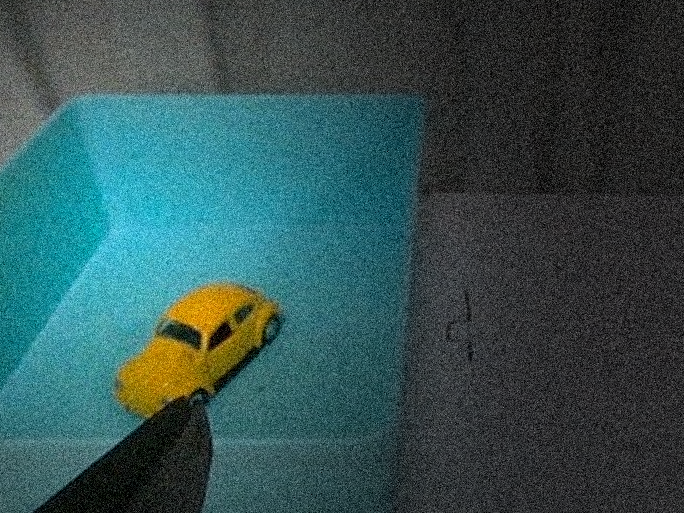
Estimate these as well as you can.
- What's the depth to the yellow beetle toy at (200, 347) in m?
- 0.446 m.
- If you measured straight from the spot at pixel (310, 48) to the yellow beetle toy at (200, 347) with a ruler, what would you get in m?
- 0.205 m.
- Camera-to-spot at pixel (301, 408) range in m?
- 0.467 m.
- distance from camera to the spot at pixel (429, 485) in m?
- 0.423 m.
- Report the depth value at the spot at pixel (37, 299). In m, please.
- 0.543 m.
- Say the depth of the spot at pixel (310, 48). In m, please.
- 0.542 m.
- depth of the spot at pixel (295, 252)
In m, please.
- 0.599 m.
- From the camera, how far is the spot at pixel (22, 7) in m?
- 0.557 m.
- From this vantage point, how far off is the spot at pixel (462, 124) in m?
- 0.569 m.
